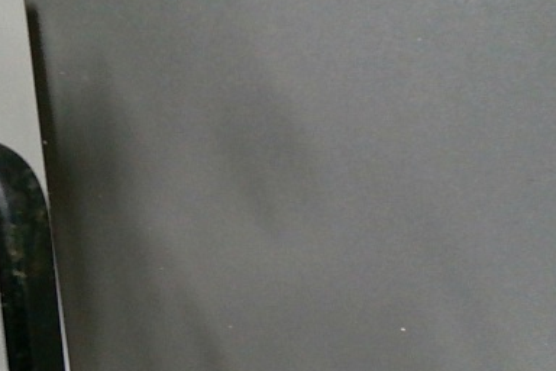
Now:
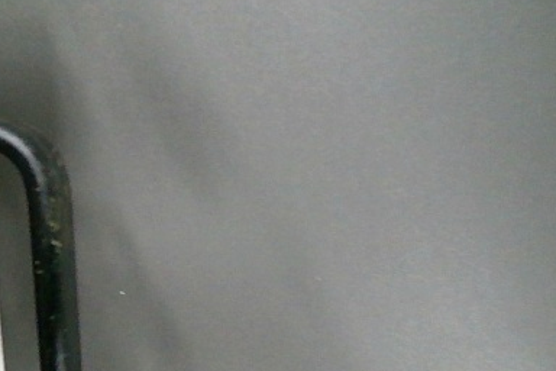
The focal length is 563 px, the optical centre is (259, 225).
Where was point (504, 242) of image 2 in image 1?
out of view
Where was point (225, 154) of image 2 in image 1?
[533, 181]
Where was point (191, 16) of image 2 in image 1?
[504, 28]
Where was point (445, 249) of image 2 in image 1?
out of view
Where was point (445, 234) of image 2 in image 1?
out of view
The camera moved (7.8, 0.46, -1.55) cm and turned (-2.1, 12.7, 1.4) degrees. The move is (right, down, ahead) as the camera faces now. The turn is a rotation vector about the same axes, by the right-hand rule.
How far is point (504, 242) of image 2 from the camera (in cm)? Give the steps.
Match in image 1: out of view, so can't triangulate
Depth ≈ 28.2 cm
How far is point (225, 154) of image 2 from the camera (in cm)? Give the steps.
Match in image 1: (533, 181)
Lens distortion: small
With the camera's turn undone = (533, 181) rotated by (2.1, -12.7, -1.4) degrees = (391, 160)
Shift in x = 391 - 225 = 166 px
Pixels from centre = 391 - 259 = 132 px
Depth = (focal length × move right - pixels from centre × move ahead) / shift = (563 × 7.8 - 132 × (-1.55)) / 166 = (4391.4 - (-204.6)) / 166 = 4596 / 166 = 27.7 cm
